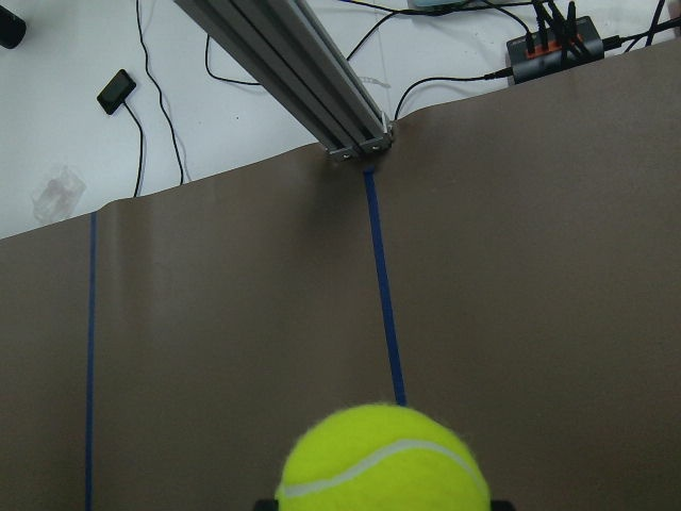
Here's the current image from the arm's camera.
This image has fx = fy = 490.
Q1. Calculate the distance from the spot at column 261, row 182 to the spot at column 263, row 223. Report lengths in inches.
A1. Straight-line distance, the spot at column 261, row 182 to the spot at column 263, row 223: 2.0 inches.

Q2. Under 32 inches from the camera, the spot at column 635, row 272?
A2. yes

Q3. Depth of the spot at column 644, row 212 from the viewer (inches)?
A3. In camera coordinates, the spot at column 644, row 212 has a depth of 16.2 inches.

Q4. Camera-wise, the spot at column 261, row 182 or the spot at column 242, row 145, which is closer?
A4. Between the spot at column 261, row 182 and the spot at column 242, row 145, the one more in the foreground is the spot at column 261, row 182.

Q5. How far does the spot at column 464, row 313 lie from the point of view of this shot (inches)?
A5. In camera coordinates, the spot at column 464, row 313 has a depth of 17.8 inches.

